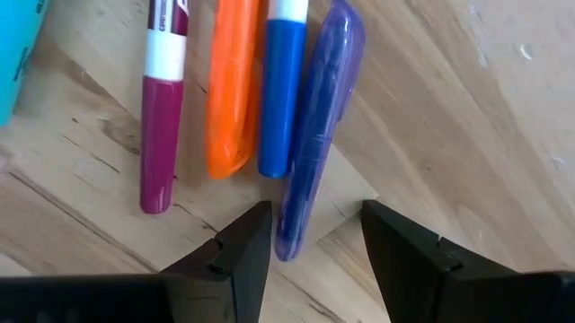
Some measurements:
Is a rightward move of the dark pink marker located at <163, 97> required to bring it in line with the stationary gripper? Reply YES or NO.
YES.
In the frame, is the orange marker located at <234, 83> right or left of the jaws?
left
